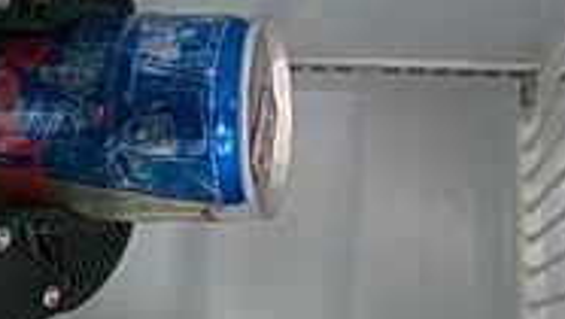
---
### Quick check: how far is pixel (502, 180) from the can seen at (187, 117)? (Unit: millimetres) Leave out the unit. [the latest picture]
279

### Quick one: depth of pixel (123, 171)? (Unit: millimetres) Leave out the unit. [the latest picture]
152

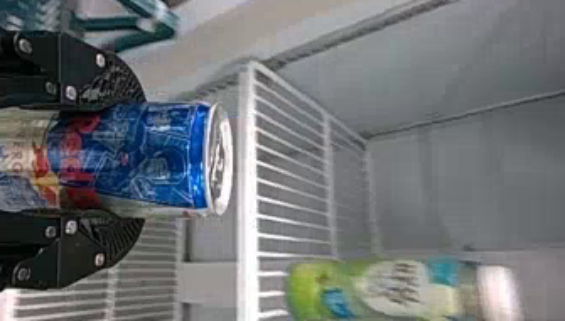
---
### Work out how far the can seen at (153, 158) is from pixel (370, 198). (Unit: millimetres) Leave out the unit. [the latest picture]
517

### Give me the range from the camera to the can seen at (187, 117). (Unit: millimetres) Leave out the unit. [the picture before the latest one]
150

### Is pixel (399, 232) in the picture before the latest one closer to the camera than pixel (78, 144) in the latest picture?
No.

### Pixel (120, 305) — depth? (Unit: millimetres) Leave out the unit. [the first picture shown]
405

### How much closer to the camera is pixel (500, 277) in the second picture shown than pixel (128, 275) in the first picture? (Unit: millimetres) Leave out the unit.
136

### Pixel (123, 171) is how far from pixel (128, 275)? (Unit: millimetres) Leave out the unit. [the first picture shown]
270

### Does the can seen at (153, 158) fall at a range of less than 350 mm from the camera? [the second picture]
Yes.

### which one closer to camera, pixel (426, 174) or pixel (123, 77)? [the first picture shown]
pixel (123, 77)

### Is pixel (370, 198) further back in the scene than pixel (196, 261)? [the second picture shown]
No.

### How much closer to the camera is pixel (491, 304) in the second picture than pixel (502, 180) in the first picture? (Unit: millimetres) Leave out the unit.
116

